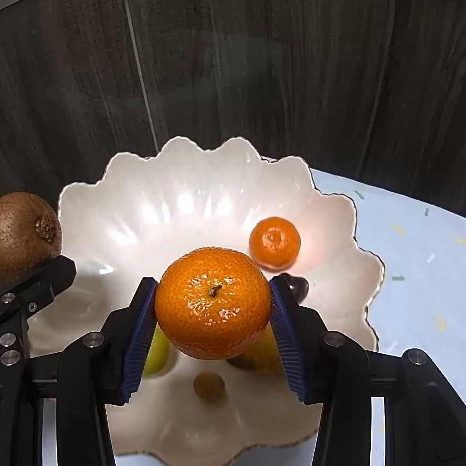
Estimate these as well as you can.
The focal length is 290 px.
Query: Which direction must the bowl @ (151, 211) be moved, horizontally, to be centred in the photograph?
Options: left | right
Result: right
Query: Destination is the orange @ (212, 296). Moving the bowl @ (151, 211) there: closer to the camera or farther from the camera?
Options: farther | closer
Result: closer
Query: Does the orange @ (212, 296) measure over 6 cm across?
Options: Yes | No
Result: No
